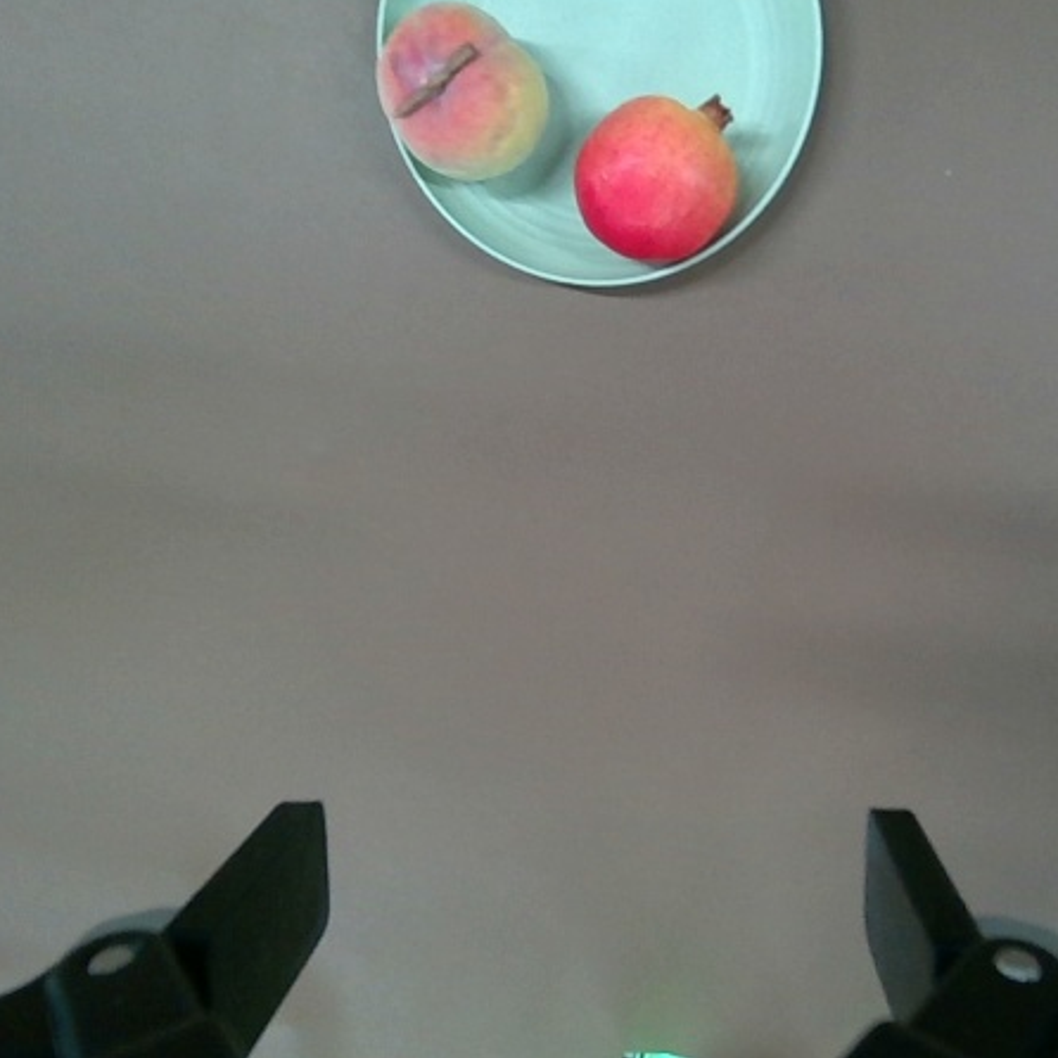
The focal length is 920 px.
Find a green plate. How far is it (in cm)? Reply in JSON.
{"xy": [689, 10], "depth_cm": 47.2}
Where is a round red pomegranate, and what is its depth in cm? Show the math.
Location: (655, 171)
Opposite edges: (655, 96), (655, 259)
Span in pixels = 259 - 96 = 163 px
Actual span: about 7.7 cm
Depth = focal length * actual span / span in pixels = 920 * 7.7 / 163 = 43.5 cm
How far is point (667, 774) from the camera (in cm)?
57.8
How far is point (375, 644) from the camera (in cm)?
57.5
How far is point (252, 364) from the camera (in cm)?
54.0
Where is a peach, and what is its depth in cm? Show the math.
Location: (461, 88)
Opposite edges: (405, 147), (511, 41)
Span in pixels = sqrt((511 - 405)^2 + (147 - 41)^2) = 150 px
Actual span: about 7.2 cm
Depth = focal length * actual span / span in pixels = 920 * 7.2 / 150 = 44.2 cm
